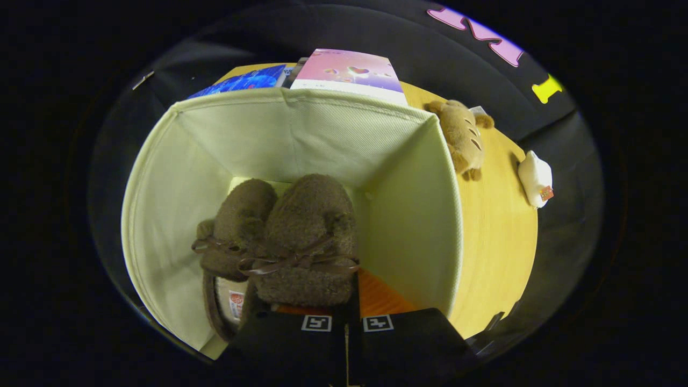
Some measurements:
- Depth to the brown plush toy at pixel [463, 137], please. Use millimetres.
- Approx. 256 millimetres
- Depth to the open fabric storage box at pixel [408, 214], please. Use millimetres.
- Approx. 126 millimetres
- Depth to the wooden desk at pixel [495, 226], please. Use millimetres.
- Approx. 294 millimetres
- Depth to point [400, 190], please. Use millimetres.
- Approx. 138 millimetres
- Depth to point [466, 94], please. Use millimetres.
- Approx. 386 millimetres
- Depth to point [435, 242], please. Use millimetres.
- Approx. 93 millimetres
